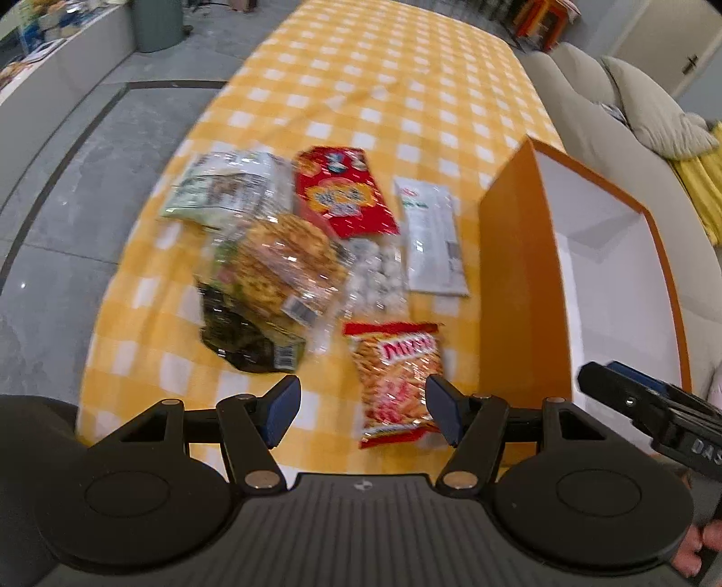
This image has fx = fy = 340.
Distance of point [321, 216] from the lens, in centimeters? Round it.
The camera sees point [321, 216] at a depth of 29 cm.

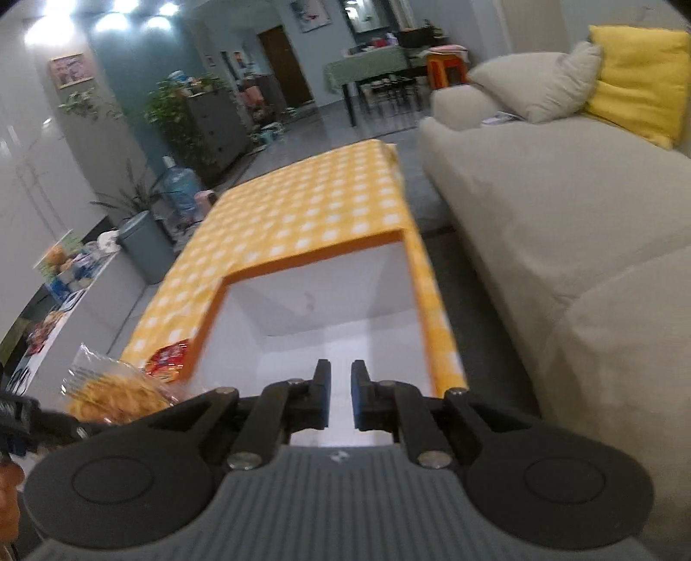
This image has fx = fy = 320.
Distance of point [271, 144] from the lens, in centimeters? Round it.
The camera sees point [271, 144] at a depth of 374 cm.

